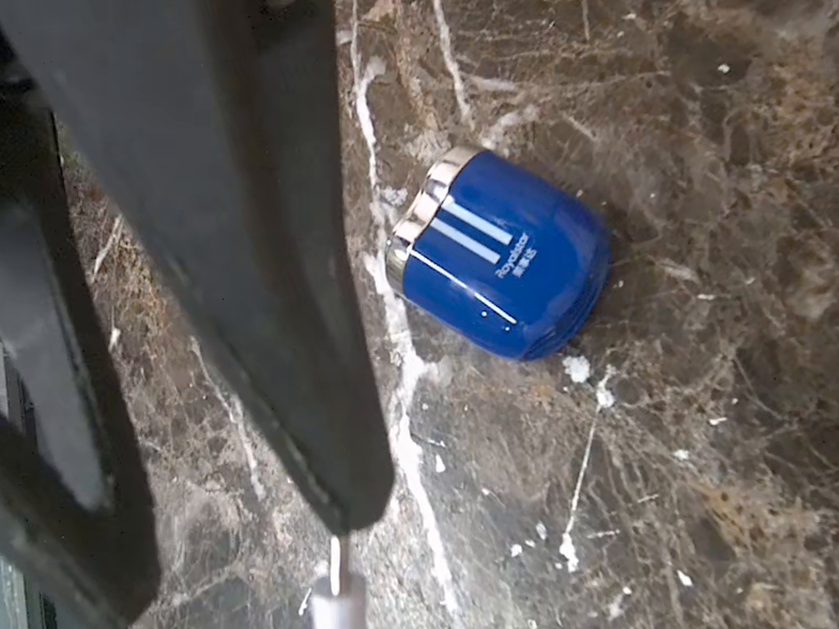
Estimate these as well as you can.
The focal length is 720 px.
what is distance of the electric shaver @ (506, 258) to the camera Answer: Approximately 23.0 centimeters.
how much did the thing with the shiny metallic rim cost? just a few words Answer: can't tell from the photo
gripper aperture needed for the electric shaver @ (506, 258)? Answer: Approximately 6.8 centimeters.
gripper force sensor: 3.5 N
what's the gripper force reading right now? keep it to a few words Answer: 3.5 N
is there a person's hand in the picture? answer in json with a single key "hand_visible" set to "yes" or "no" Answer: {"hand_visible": "no"}
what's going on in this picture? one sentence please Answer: a small blue royalstar gadget with a shiny metallic rim is lying on a brown marble-patterned surface with white veins, with dark gripper parts on the left.
